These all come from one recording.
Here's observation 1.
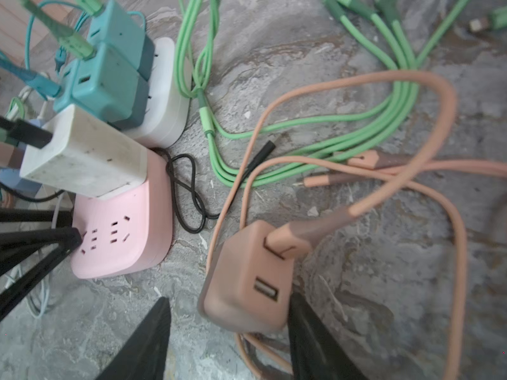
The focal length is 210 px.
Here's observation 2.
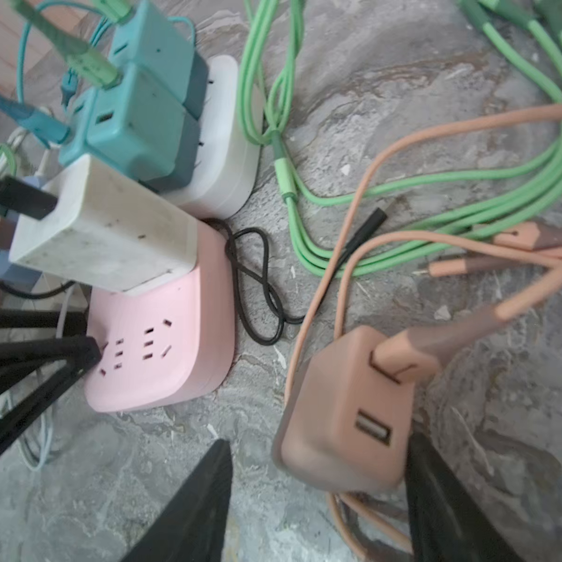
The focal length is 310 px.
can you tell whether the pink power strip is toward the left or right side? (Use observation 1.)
left

